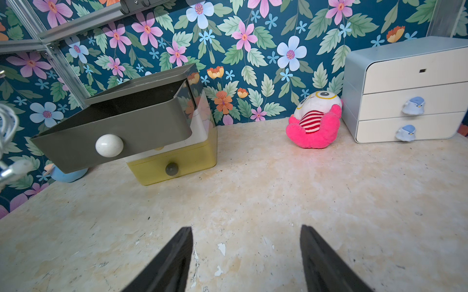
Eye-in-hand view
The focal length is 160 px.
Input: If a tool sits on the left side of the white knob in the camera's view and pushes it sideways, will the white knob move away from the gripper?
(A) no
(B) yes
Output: A
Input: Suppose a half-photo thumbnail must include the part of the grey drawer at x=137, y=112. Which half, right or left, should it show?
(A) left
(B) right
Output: A
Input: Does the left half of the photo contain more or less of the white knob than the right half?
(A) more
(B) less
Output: A
